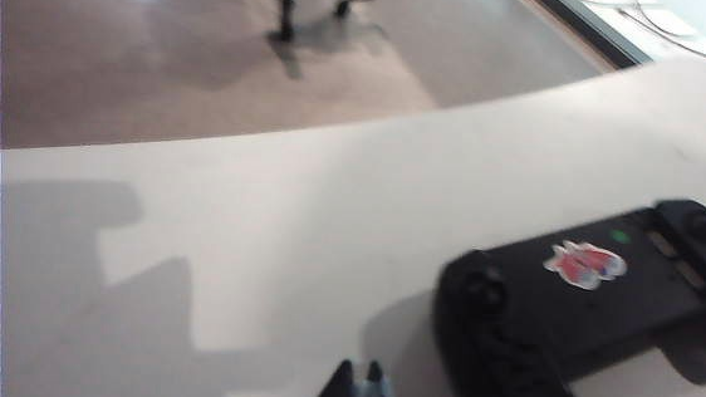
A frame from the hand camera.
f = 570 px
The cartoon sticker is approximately 0.039 m in width.
